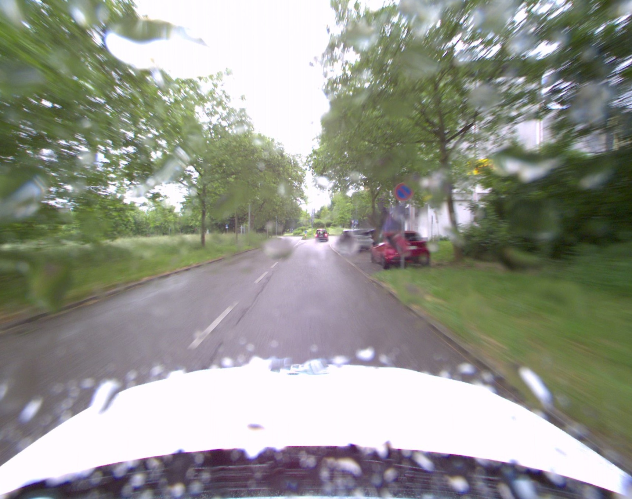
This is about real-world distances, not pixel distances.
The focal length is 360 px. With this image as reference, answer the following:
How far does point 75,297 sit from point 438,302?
24.7ft

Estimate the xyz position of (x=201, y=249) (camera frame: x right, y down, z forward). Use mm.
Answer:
(-8269, -30, 25024)

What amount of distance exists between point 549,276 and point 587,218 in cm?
475

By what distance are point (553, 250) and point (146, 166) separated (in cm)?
1647

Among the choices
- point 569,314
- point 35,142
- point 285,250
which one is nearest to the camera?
point 569,314

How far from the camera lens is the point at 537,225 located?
619 inches

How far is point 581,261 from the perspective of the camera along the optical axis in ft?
30.3

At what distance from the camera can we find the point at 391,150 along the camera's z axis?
22933 millimetres

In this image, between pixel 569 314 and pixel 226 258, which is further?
pixel 226 258

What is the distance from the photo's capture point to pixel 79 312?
22.7ft

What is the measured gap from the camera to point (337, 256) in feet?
67.5

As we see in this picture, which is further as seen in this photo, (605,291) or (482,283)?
(482,283)

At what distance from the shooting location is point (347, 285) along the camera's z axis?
9.82 metres

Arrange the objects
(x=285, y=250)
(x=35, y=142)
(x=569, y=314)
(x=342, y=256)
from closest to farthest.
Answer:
(x=569, y=314)
(x=35, y=142)
(x=342, y=256)
(x=285, y=250)

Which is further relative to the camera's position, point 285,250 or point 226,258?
point 285,250

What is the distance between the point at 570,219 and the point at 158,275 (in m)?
14.7

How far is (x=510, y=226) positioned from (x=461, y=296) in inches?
473

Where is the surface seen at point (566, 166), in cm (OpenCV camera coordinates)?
(963, -322, 1429)

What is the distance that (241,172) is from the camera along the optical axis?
78.1 ft

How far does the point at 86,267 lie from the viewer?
1231cm

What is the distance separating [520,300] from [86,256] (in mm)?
14313

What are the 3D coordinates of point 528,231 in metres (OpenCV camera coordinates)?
(8.98, -0.81, 15.79)

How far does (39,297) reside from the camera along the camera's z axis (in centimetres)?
689
